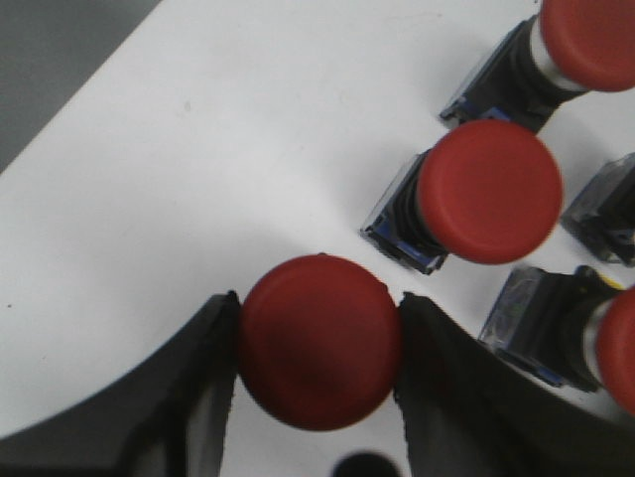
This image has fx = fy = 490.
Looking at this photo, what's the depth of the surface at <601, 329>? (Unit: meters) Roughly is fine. 0.13
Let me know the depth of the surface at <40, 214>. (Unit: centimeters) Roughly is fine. 19
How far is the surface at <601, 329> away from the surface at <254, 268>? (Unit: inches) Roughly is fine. 5
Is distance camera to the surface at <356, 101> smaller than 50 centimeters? yes
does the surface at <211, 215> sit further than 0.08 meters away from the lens yes
